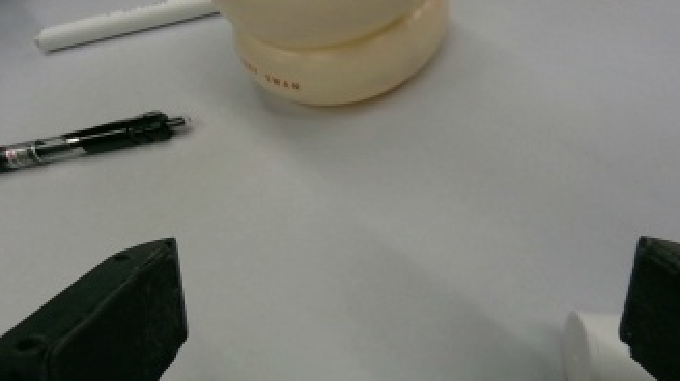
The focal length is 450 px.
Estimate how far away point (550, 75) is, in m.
0.20
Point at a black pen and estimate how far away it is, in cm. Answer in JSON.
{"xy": [57, 148], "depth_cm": 21.8}
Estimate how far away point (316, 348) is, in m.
0.15
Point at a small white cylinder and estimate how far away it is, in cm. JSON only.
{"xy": [610, 371], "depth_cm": 11.3}
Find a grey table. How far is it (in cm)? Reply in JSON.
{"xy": [419, 243], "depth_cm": 16.5}
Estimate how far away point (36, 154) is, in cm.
21.8
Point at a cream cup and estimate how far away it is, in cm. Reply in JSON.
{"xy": [336, 30], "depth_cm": 16.8}
